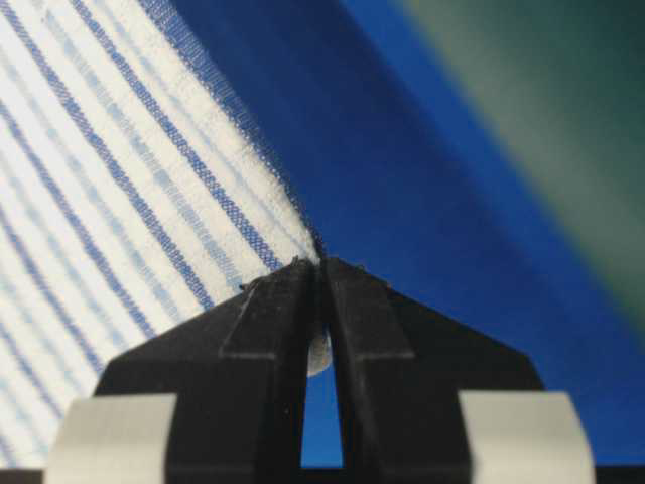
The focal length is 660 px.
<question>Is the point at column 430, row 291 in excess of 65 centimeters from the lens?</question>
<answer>no</answer>
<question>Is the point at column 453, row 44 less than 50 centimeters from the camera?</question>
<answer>yes</answer>
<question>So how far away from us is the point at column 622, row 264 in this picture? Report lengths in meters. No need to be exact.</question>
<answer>Depth: 0.29 meters.</answer>
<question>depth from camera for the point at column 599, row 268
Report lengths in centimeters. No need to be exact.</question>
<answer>That's 29 centimeters.</answer>
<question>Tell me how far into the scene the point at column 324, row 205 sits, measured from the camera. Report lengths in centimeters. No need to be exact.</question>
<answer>Approximately 29 centimeters.</answer>
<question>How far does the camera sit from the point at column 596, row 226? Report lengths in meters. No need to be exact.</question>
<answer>Roughly 0.29 meters.</answer>
